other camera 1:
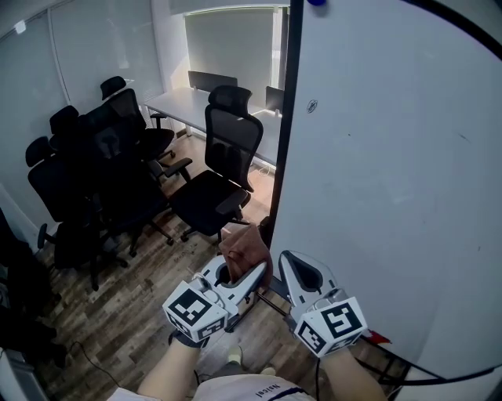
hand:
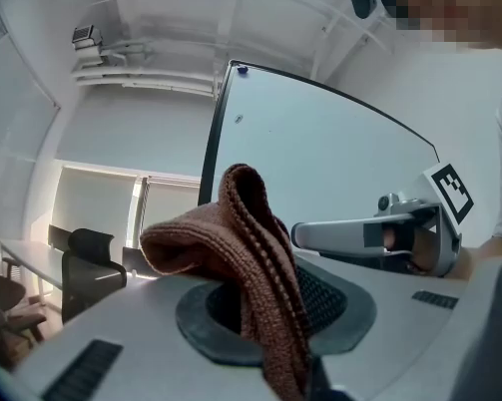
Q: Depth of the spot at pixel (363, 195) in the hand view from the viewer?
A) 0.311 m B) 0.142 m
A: A) 0.311 m
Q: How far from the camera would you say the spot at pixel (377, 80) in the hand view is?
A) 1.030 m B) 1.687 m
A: A) 1.030 m
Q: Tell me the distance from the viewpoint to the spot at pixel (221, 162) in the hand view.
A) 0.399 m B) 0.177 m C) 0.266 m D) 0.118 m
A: C) 0.266 m
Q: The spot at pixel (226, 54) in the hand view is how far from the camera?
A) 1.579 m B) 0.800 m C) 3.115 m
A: A) 1.579 m
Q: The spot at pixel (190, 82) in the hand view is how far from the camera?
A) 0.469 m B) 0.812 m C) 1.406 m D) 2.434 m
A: C) 1.406 m
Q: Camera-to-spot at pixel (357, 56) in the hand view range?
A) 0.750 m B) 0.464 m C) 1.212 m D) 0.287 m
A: C) 1.212 m
